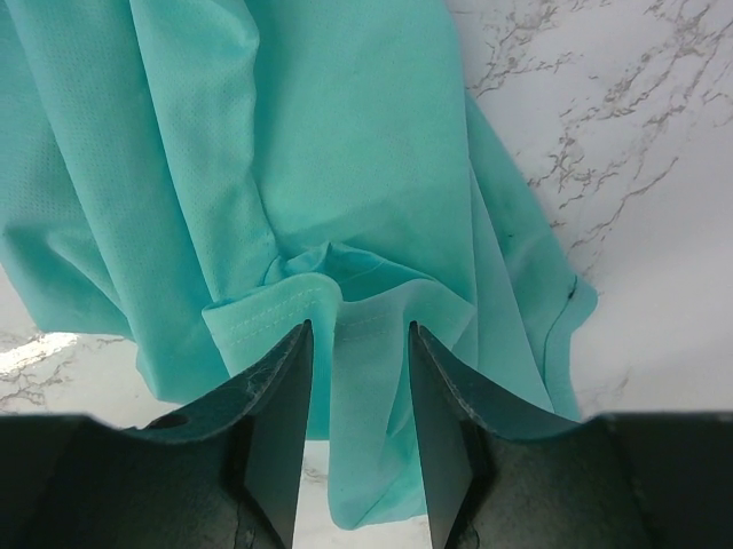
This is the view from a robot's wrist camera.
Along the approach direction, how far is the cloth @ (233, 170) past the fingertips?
About 2.8 inches, forward only.
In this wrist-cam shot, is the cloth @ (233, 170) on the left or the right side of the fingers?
The answer is left.
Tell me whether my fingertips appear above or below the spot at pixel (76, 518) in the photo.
In the photo, the fingertips are above the spot at pixel (76, 518).
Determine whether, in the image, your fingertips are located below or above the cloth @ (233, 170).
The fingertips appear below the cloth @ (233, 170) in the image.
